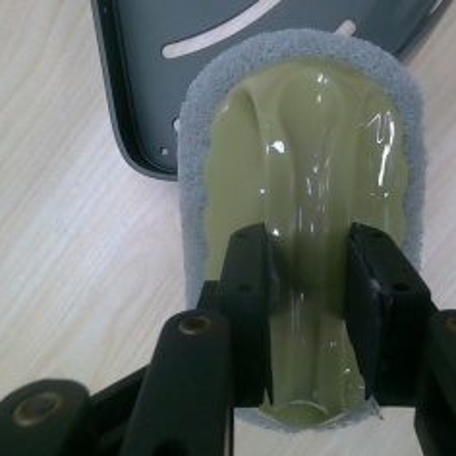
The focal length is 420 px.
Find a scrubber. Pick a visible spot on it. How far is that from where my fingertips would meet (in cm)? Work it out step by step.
Where the fingertips would meet: pixel (304, 256), depth: about 11.2 cm
Scrubber: pixel (302, 153), depth: about 9.7 cm
Forward = object depth - fingertip depth = 9.7 - 11.2 = -1.5 cm
Right of the fingertips: about -0.2 cm
Down from the fingertips: about -2.5 cm
Total distance = sqrt(forward^2 + right^2 + down^2) = sqrt((-1.5)^2 + (-0.2)^2 + (-2.5)^2) = 2.9 cm
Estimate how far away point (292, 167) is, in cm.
9.7
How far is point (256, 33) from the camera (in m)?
0.233
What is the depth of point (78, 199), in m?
0.245
